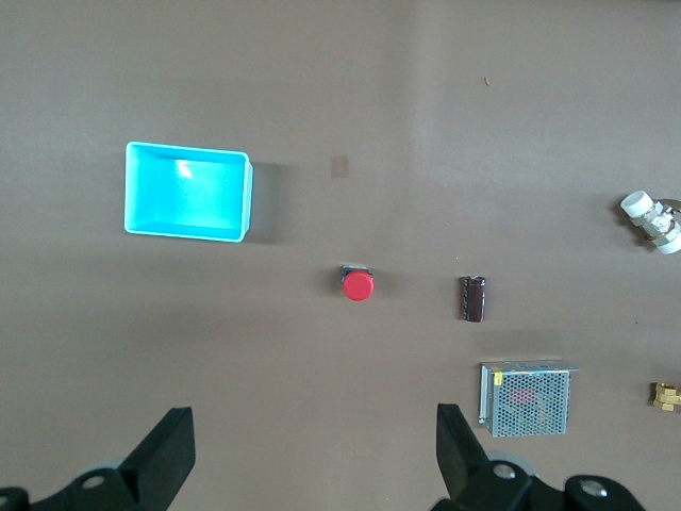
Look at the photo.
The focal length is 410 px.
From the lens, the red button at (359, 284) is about 20.3in away.
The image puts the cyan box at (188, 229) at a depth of 21.3in.
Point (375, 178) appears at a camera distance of 22.5in.
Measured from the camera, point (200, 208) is 22.3in away.
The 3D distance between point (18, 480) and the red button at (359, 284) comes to 23.2in.
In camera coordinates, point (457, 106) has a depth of 22.1in.
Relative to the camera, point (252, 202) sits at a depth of 22.4in.
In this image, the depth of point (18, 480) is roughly 23.9in.
